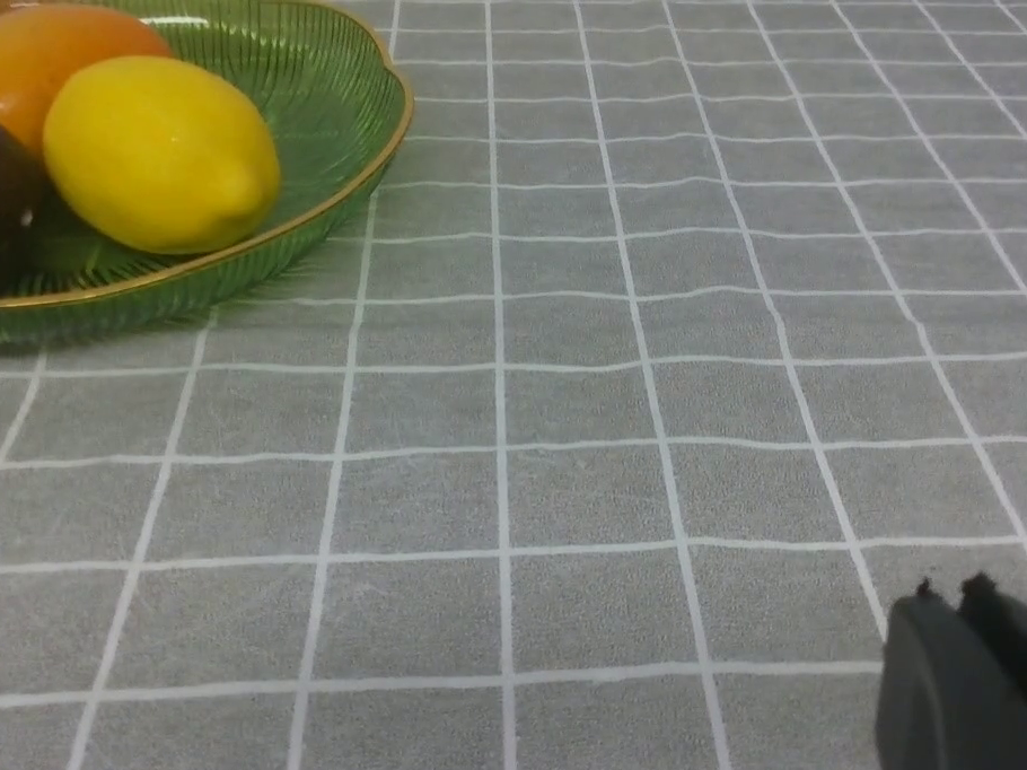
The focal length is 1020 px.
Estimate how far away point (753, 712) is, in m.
0.243
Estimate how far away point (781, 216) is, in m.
0.400
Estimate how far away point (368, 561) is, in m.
0.273
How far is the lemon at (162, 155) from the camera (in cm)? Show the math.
Real size ≈ 7.6 cm
Edges: (54, 102), (269, 209)
Size in the image = sqrt((269 - 54)^2 + (209 - 102)^2) = 240 px
Depth = focal length * real size / size in the image = 1020 * 7.6 / 240 = 32.3 cm
